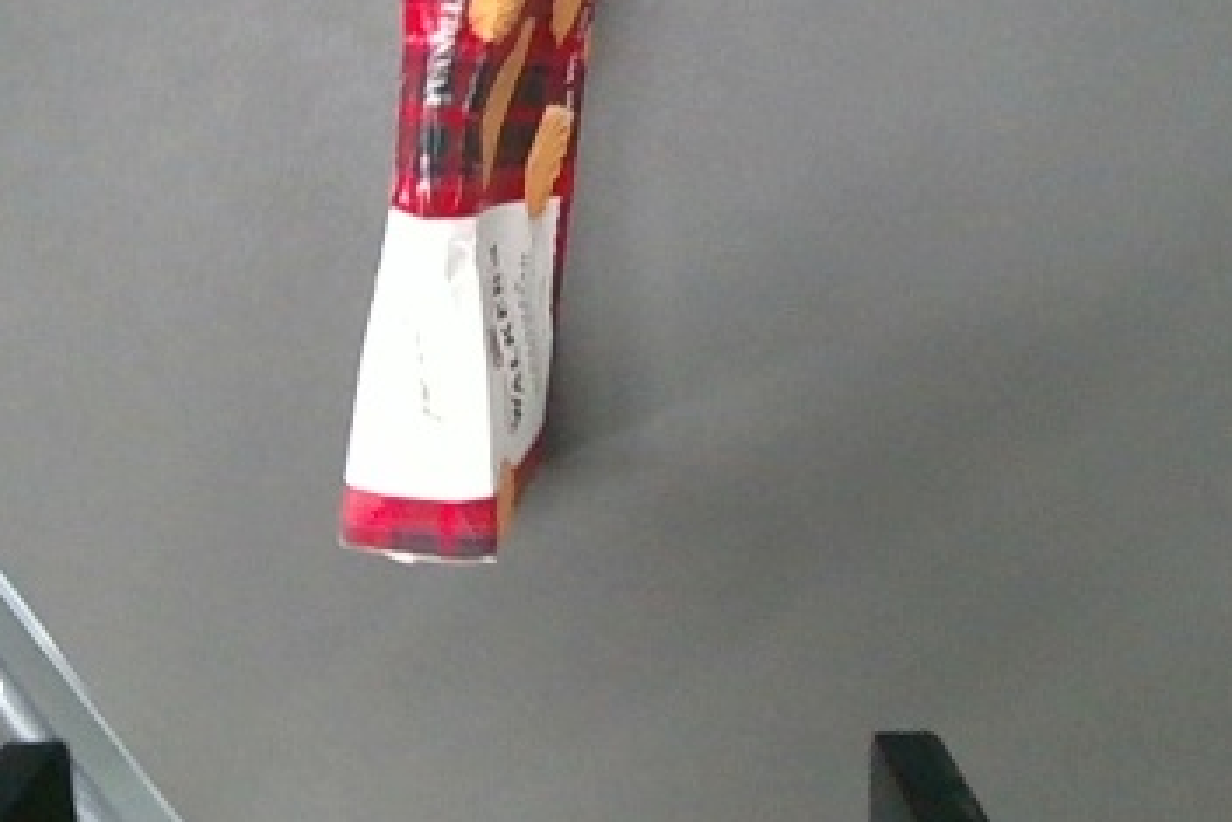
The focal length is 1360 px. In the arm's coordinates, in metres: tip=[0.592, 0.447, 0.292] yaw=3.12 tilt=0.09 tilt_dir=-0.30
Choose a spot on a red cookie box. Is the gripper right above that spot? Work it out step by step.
Red cookie box: pixel (484, 127)
Going straight down, the gripper lands at: (600, 353)
Offset right in the picture ~ -0.024 m
Offset up in the picture ~ 0.074 m
Picture right, in the arm's axes = (cos(yaw), sin(yaw)) = (cos(3.12), sin(3.12)) = (-1.000, 0.022)
Picture up, in the arm's axes = (-sin(yaw), cos(yaw)) = (-0.022, -1.000)
Move = offset right * picture right + offset up * picture up = -0.024 * (-1.000, 0.022) + 0.074 * (-0.022, -1.000) = (0.022, -0.075) m
Target = tip + move = (0.592, 0.447) + (0.022, -0.075) = (0.614, 0.372) m
Distance to move = sqrt(0.022**2 + (-0.075)**2) = 0.078 m
Lined up (within 0.02 m)? 0.078 >= 0.02, so no
